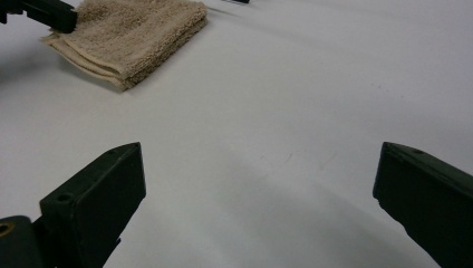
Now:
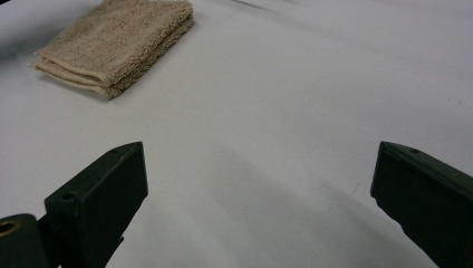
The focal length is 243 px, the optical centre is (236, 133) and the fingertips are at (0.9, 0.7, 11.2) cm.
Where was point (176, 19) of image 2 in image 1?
[191, 20]
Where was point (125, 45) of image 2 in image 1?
[141, 41]
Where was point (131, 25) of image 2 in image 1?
[148, 23]
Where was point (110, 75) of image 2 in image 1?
[128, 68]
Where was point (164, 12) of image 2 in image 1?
[180, 12]
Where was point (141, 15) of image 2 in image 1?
[157, 13]
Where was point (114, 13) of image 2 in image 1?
[131, 5]
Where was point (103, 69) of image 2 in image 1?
[121, 62]
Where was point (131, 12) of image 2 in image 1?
[148, 9]
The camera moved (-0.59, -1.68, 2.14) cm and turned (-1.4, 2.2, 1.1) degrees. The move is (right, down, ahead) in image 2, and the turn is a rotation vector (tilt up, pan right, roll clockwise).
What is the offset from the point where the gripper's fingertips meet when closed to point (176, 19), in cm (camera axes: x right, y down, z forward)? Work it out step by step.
Match in image 1: (191, 20)
Lens distortion: small
Corrected for the turn = (191, 20) rotated by (1.4, -2.2, -1.1) degrees = (178, 13)
Disparity in y = 13 − 19 = -6 px, too small to triangulate
Depth ≈ 22.9 cm
Right of the camera = (x − centre x) × depth ÷ focal length = (176 − 236) × 22.9 ÷ 243 = -5.7 cm
Down from the camera = (y − centre y) × depth ÷ focal length = (19 − 133) × 22.9 ÷ 243 = -10.7 cm
Offset = (right, down, depth) − fingertips = (-5.7, -10.7, 22.9) − (0.9, 0.7, 11.2) = (-6.6, -11.4, 11.7) cm
Between the fingers? no
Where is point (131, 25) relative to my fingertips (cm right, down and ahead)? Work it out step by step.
Match in image 1: (148, 23)
Lens distortion: small
Corrected for the turn = (148, 23) rotated by (1.4, -2.2, -1.1) degrees = (134, 16)
Disparity in y = 16 − 25 = -9 px, too small to triangulate
Depth ≈ 24.3 cm
Right of the camera ≈ -10.6 cm
Down from the camera ≈ -11.0 cm
Offset = (right, down, depth) − fingertips = (-10.6, -11.0, 24.3) − (0.9, 0.7, 11.2) = (-11.5, -11.7, 13.1) cm
Between the fingers? no
